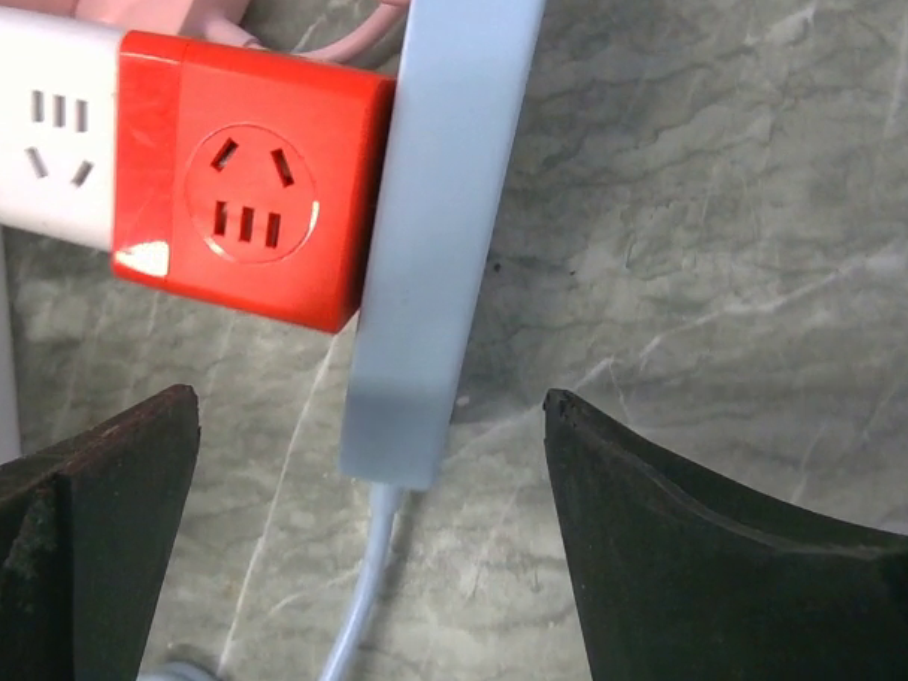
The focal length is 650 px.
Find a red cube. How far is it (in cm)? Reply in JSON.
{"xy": [250, 196], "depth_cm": 14.4}
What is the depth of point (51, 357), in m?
0.270
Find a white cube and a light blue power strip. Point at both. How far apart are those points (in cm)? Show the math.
White cube: at (33, 127), depth ≈ 16.3 cm
Light blue power strip: at (444, 218), depth ≈ 14.4 cm
Difference across the image ≈ 10.6 cm
Depth difference = 16.3 - 14.4 = 1.9 cm
Straight-line distance = √(difference across the image² + depth difference²) = √(10.6² + 1.9²) = 10.8 cm
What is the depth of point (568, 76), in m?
0.190
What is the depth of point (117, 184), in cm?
15.1
